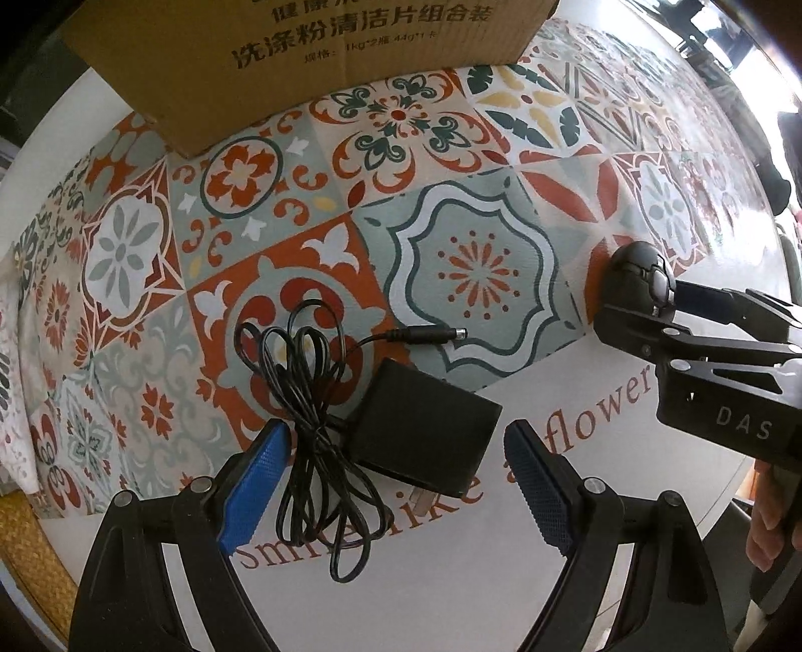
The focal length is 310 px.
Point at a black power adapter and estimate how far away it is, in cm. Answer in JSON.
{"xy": [426, 432], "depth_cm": 11.0}
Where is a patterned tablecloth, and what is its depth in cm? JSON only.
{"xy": [466, 266], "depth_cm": 14.0}
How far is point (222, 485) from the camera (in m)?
0.070
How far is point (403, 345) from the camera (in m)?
0.138
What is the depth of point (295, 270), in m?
0.135
